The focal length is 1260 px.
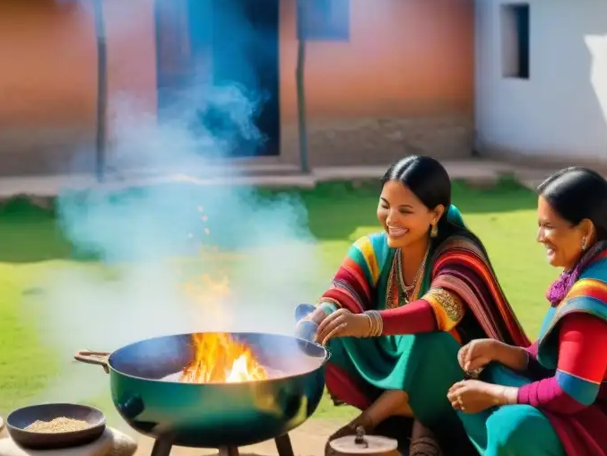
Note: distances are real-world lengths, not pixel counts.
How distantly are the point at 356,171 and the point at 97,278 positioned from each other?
6051 mm

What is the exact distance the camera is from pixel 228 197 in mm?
13192

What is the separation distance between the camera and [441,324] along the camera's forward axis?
465 centimetres

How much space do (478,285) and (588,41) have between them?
33.2 feet

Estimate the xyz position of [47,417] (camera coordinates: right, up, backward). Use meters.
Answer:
(-0.98, -0.73, -4.82)

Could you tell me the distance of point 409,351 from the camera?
477 cm

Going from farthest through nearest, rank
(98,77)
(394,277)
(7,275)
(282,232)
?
1. (98,77)
2. (282,232)
3. (7,275)
4. (394,277)

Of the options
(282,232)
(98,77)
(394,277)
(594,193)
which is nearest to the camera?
(594,193)

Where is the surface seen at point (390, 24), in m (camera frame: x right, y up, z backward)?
(1.09, 2.55, -15.75)

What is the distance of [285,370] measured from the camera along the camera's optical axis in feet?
15.8

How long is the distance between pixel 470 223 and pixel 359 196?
2.29 metres

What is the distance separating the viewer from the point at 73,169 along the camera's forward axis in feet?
49.1

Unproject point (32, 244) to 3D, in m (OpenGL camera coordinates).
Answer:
(-2.34, -0.14, -10.88)

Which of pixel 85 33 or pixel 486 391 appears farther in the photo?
pixel 85 33

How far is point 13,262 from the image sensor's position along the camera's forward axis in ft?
32.7

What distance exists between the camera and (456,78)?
1626cm

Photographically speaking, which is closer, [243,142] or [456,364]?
[456,364]

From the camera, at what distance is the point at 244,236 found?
439 inches

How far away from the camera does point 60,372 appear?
644cm

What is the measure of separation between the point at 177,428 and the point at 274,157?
38.2ft

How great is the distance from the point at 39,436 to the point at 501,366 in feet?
5.53

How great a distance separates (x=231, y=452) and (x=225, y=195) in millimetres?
8902

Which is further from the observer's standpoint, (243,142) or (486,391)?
(243,142)
